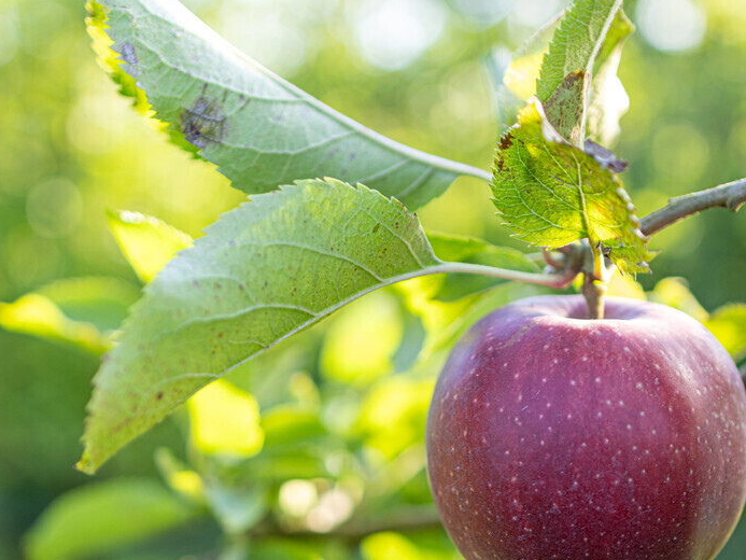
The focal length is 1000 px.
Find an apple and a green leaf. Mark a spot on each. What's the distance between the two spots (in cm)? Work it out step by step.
Apple: pixel (589, 455), depth ≈ 20.7 cm
Green leaf: pixel (248, 298), depth ≈ 20.0 cm
Difference across the image ≈ 7.7 cm
Depth difference = 20.7 − 20.0 = 0.7 cm
Distance = √(difference across the image² + depth difference²) = √(7.7² + 0.7²) = 7.7 cm
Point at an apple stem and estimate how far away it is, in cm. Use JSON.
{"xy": [595, 280], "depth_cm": 23.5}
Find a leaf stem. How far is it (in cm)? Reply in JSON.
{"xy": [500, 274], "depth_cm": 24.1}
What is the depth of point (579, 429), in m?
0.21
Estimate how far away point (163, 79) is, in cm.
23.4
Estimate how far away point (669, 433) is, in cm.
20.7
